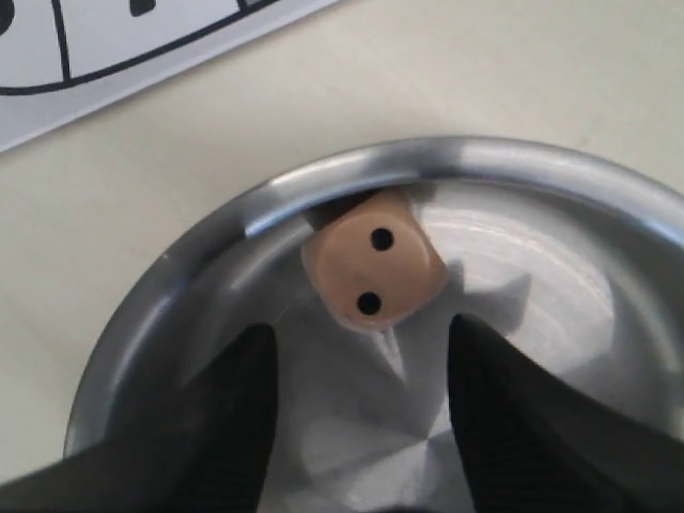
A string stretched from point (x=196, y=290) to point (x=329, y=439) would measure 7 cm.
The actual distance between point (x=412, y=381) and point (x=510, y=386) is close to 7 cm.
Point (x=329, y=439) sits 16 cm from the camera.
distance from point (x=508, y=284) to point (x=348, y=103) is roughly 7 cm
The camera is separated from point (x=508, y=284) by 15 cm.
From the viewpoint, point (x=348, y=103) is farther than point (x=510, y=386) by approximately 6 cm.
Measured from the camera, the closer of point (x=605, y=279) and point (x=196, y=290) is point (x=196, y=290).
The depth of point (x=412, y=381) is 16 cm.
